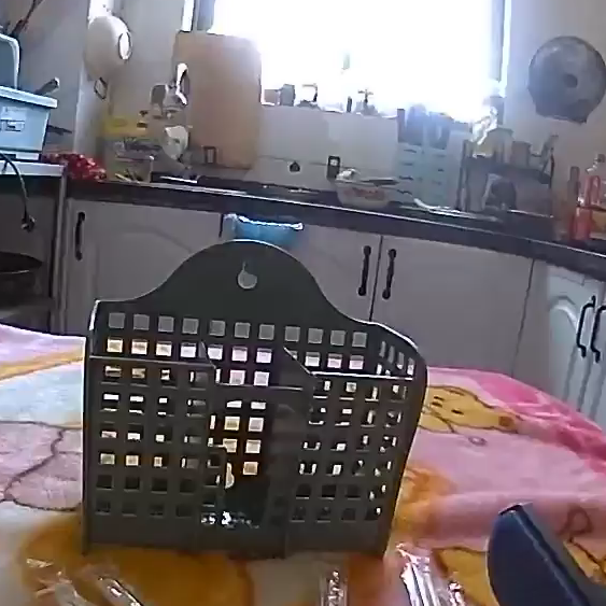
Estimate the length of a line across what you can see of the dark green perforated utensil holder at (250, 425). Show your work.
Physical span: about 17.6 cm
Opposite edges: (83, 391), (419, 408)
Span in pixels = sqrt((419 - 83)^2 + (408 - 391)^2) = 336 px
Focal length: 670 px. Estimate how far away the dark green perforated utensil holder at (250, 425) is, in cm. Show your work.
Depth = focal length * physical span / span in pixels = 670 * 17.6 / 336 = 35.1 cm
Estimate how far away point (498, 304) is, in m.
1.608
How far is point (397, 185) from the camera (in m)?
2.081
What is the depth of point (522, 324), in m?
1.603
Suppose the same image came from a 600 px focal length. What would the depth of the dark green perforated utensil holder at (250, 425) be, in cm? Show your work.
Depth = focal length * physical span / span in pixels = 600 * 17.6 / 336 = 31.4 cm
